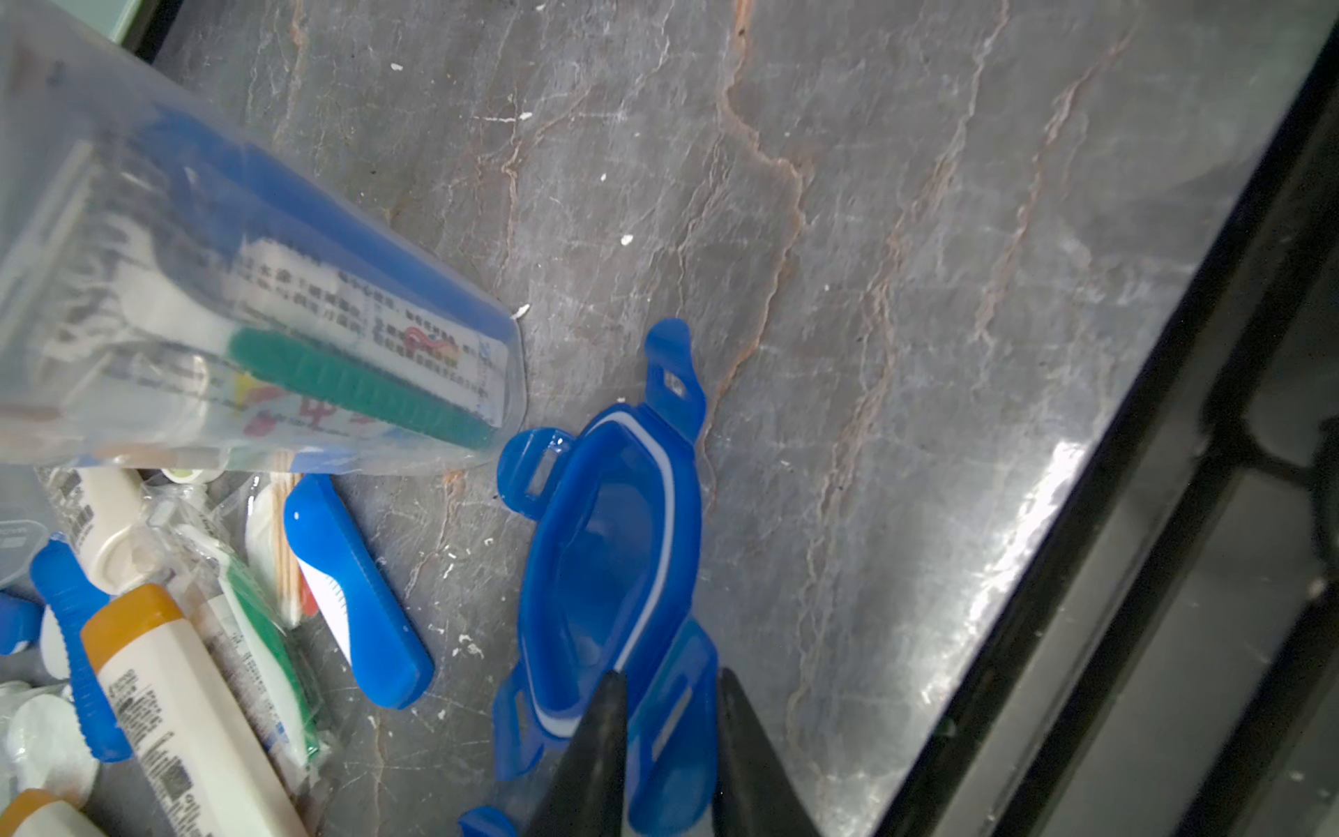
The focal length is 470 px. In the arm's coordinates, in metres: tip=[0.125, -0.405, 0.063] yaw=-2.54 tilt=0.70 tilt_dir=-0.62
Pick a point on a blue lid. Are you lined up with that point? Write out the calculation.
Blue lid: at (607, 486)
Where the gripper would land if lowered vertically: (715, 627)
Offset right in the picture: about -0.034 m
Offset up in the picture: about 0.042 m
Picture right, in the arm's axes = (cos(yaw), sin(yaw)) = (cos(-2.54), sin(-2.54)) = (-0.824, -0.566)
Picture up, in the arm's axes = (-sin(yaw), cos(yaw)) = (0.566, -0.824)
Move = offset right * picture right + offset up * picture up = -0.034 * (-0.824, -0.566) + 0.042 * (0.566, -0.824) = (0.052, -0.015) m
New position = tip + move = (0.125, -0.405) + (0.052, -0.015) = (0.177, -0.420) m
Length of the move = sqrt(0.052^2 + (-0.015)^2) = 0.054 m
Lined up (within 0.02 m)? 0.054 >= 0.02, so no
